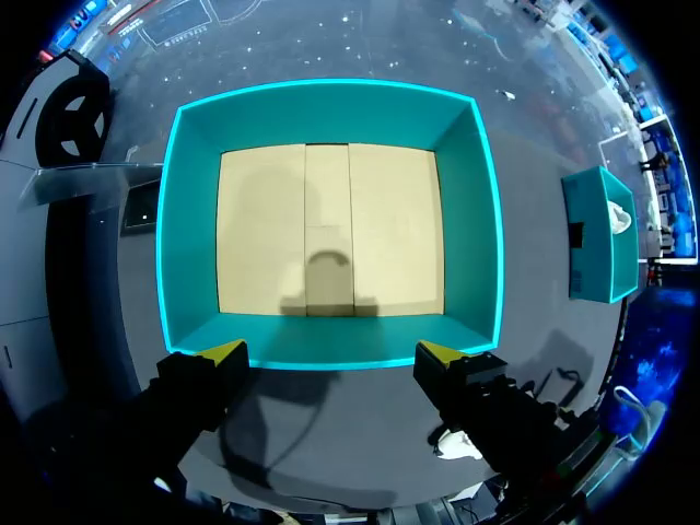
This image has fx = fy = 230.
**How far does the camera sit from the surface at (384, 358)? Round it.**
Approx. 21 cm.

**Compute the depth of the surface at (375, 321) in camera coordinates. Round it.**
Approx. 32 cm.

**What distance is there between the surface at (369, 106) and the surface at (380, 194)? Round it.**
Approx. 13 cm.

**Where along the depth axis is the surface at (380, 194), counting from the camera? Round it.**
Approx. 33 cm.

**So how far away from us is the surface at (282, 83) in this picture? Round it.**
Approx. 19 cm.

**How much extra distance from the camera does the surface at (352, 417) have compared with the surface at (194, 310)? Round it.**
Approx. 9 cm.

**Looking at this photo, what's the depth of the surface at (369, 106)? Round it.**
Approx. 24 cm.

